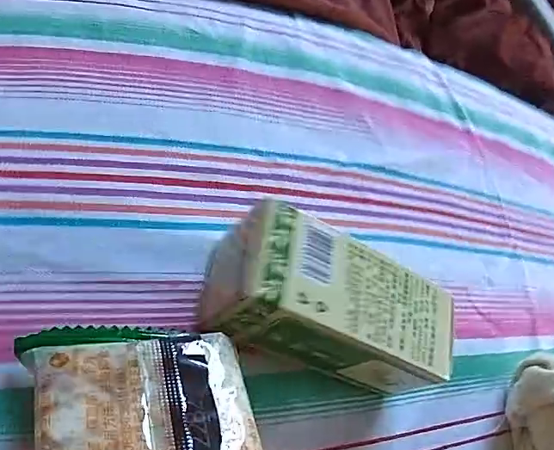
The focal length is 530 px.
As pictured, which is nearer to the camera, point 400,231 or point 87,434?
point 87,434

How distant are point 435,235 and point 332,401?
0.308 feet

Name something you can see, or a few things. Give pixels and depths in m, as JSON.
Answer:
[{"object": "small pale-green carton", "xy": [338, 300], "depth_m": 0.138}]

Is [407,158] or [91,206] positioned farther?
[407,158]

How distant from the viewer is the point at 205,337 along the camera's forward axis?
0.396ft

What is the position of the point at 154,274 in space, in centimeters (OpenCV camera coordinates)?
(-3.5, 1.4, 14.7)

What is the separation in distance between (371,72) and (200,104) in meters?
0.103

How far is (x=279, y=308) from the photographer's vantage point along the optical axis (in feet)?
0.425

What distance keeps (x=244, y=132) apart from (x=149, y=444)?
12.2cm

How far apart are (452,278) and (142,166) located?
13.2 centimetres

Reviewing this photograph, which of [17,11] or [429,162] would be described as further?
[429,162]

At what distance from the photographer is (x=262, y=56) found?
0.710 feet

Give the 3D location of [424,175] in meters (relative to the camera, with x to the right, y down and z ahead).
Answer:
(0.067, -0.024, 0.233)

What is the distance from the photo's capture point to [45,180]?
5.67 inches

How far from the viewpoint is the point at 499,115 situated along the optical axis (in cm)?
30.6

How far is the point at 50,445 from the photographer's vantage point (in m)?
0.091

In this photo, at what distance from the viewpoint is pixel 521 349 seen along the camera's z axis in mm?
220

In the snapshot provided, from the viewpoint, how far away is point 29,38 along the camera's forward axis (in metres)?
0.166
